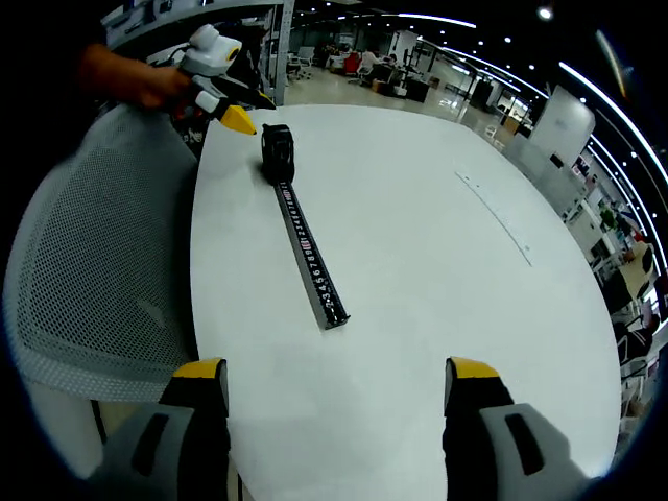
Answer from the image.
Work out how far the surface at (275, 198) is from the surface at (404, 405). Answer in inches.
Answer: 12.7 in.
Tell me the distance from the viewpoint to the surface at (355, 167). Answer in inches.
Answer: 15.7 in.
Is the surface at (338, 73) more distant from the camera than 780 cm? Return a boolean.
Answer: False
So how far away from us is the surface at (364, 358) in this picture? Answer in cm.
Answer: 21.1 cm.
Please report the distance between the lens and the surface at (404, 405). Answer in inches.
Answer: 7.3 in.
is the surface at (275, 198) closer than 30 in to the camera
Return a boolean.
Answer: True
